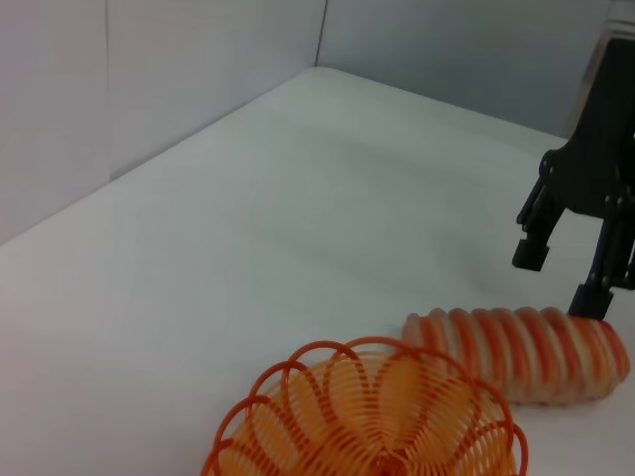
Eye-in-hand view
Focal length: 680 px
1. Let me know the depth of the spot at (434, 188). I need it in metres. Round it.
0.62 m.
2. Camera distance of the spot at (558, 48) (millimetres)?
819 mm.
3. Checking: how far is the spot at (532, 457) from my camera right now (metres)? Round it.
0.37 m.
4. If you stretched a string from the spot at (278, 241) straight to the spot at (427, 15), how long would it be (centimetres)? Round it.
44 cm.
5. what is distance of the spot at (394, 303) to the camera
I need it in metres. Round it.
0.47 m.
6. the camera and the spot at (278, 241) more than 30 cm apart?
Yep.
